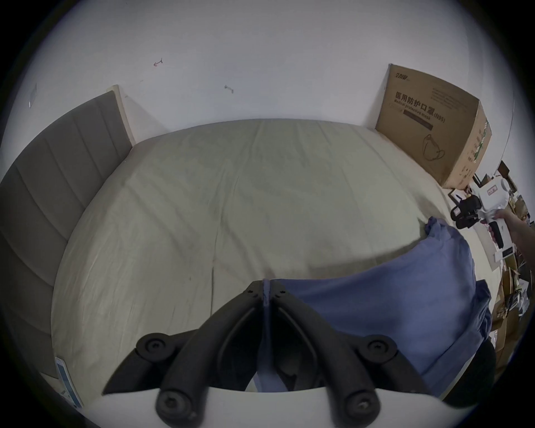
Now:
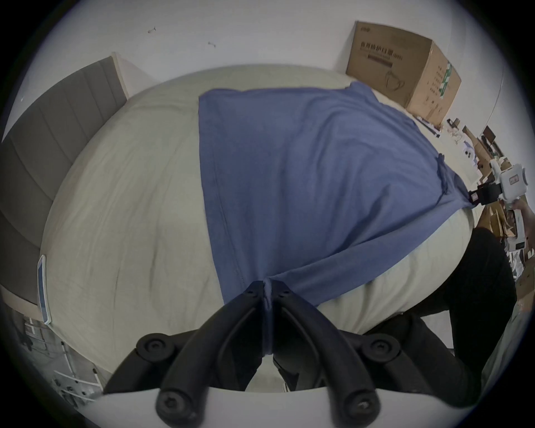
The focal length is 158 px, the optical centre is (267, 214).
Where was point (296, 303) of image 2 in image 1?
on the gripper
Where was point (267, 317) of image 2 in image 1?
on the gripper
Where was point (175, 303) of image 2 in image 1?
out of view
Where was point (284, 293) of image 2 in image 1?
on the gripper
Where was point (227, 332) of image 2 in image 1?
on the gripper
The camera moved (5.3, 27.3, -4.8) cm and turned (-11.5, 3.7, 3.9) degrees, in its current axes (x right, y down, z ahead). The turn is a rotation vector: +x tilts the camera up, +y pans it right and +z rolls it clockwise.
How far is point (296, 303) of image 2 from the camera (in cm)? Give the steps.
Match in image 1: it moves with the camera, so can't triangulate
Depth ≈ 7.5 cm
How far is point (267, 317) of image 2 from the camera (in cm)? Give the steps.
Match in image 1: it moves with the camera, so can't triangulate
Depth ≈ 8.5 cm
